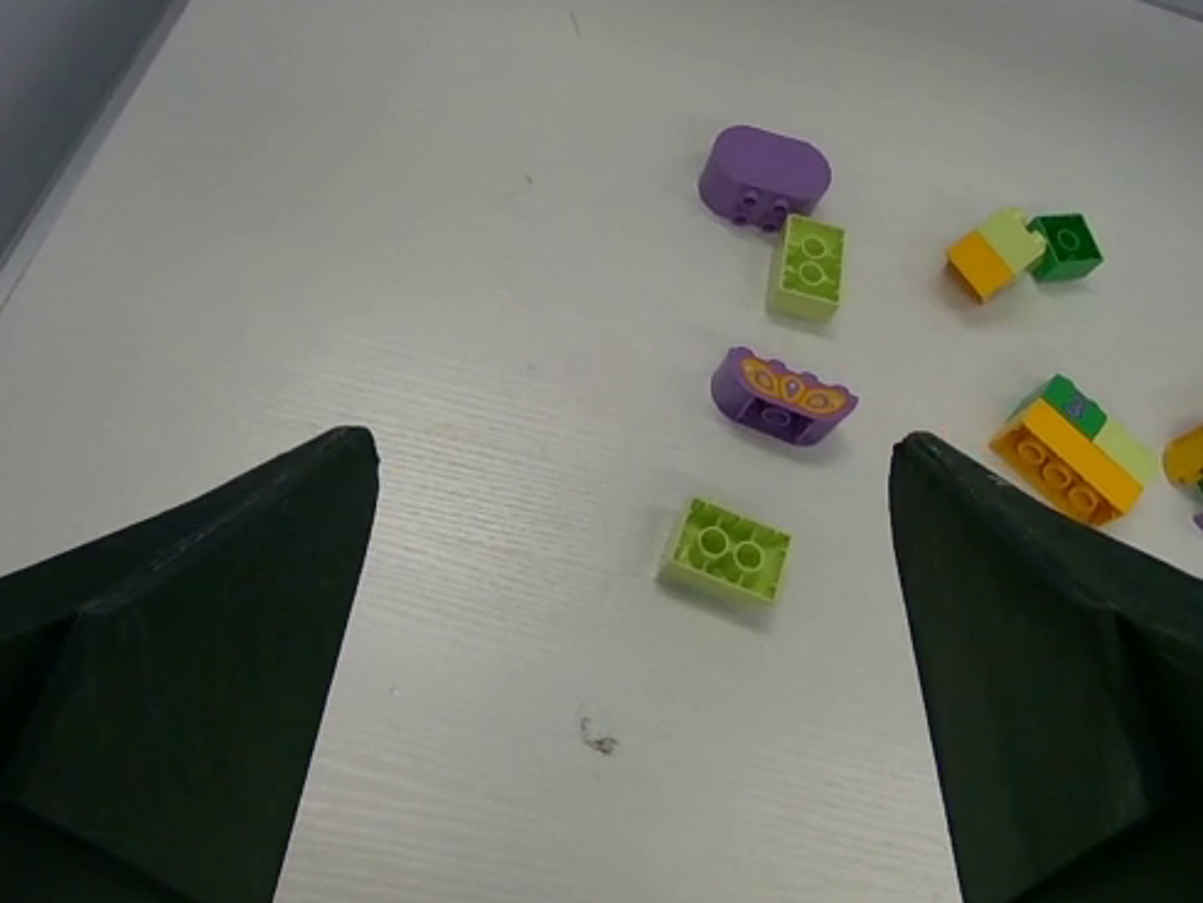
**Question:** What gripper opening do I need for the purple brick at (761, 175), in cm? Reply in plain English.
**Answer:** The span of the purple brick at (761, 175) from edge to edge is 5.8 centimetres.

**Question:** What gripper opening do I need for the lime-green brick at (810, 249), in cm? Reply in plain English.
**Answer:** The span of the lime-green brick at (810, 249) from edge to edge is 3.7 centimetres.

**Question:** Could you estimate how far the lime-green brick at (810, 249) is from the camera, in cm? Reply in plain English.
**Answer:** The lime-green brick at (810, 249) sits 48.3 centimetres from the camera.

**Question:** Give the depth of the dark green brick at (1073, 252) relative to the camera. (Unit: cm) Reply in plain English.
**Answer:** The camera is separated from the dark green brick at (1073, 252) by 52.1 centimetres.

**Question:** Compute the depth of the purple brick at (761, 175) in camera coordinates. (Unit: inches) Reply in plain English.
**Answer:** The estimated depth of the purple brick at (761, 175) from the camera is 18.9 inches.

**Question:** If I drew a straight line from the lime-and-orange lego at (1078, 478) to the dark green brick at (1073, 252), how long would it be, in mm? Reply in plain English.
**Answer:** The dark green brick at (1073, 252) lies at a distance from the lime-and-orange lego at (1078, 478) of about 136 millimetres.

